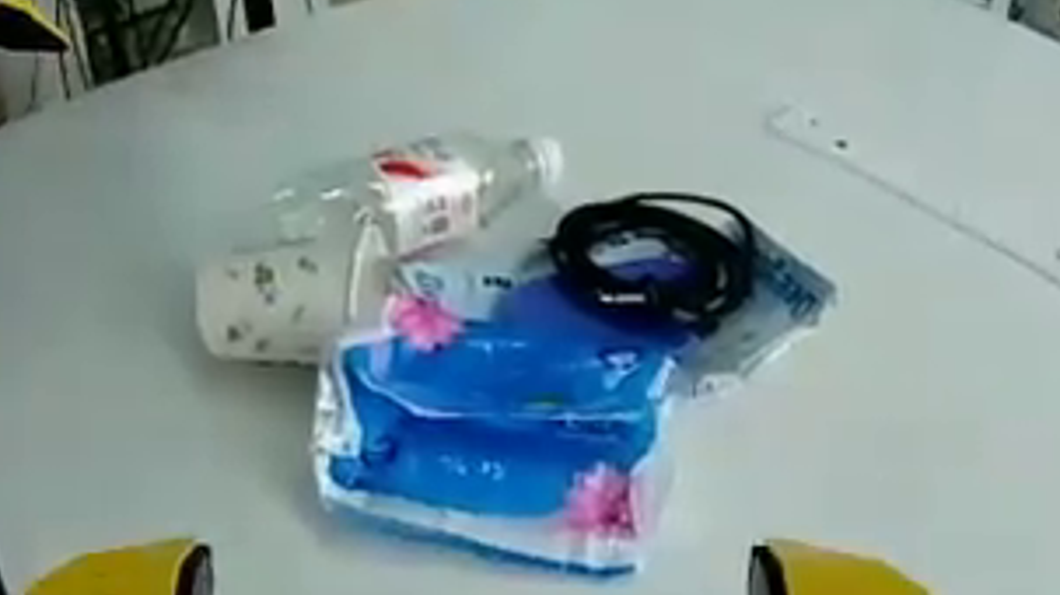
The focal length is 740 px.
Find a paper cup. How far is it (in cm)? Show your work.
Location: (278, 299)
Endpoints: (285, 242), (306, 362)
Size in the image = sqrt((306 - 285)^2 + (362 - 242)^2) = 122 px
Physical size ≈ 5.6 cm
Distance = focal length * physical size / size in the image = 740 * 5.6 / 122 = 34.0 cm
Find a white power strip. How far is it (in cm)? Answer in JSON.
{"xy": [1058, 260], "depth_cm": 39.1}
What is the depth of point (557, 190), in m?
0.473
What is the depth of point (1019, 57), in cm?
68.6
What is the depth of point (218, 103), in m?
0.597
